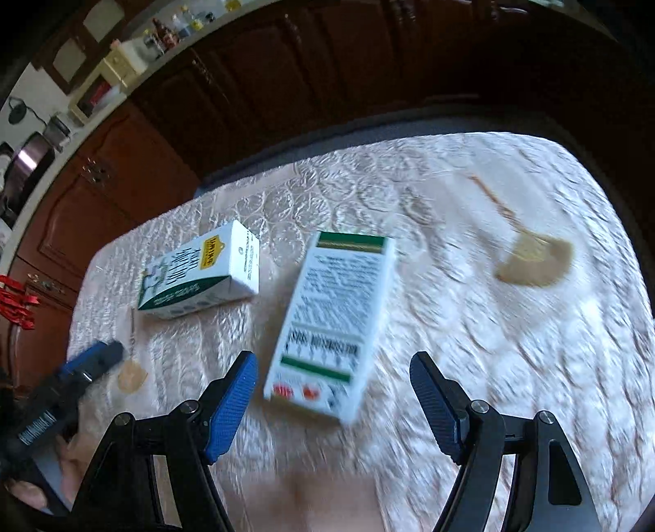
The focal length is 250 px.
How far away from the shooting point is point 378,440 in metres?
0.119

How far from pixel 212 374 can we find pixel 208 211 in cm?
17.3

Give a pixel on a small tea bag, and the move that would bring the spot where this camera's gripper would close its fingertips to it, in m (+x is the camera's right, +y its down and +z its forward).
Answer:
(131, 377), offset (-0.208, 0.054, 0.065)

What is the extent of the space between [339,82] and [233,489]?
3.907ft

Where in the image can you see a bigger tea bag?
(532,262)

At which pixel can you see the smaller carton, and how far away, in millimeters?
[201,274], 156 millimeters

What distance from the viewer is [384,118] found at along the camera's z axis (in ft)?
3.128

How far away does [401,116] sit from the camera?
0.940 metres

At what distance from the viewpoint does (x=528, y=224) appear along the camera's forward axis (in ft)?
0.437

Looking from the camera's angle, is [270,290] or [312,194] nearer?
[270,290]

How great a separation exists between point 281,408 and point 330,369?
0.052m

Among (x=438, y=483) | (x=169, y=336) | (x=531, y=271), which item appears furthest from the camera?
(x=169, y=336)

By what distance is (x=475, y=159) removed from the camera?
0.167m

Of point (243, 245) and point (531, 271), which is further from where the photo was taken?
point (243, 245)

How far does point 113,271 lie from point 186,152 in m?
1.008

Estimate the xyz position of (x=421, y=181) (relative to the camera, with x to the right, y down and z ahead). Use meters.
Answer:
(0.072, -0.085, 0.175)

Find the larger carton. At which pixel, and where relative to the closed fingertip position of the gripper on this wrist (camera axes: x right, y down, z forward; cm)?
[332,323], offset (0.0, -2.0, -0.4)

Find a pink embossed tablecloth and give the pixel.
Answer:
(471, 368)

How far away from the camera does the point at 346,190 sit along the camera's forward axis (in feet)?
0.631

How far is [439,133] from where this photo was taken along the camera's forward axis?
2.894 ft

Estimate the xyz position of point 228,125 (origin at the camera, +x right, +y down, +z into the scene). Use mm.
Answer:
(-452, -744, 894)

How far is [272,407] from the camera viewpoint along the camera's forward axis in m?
0.144
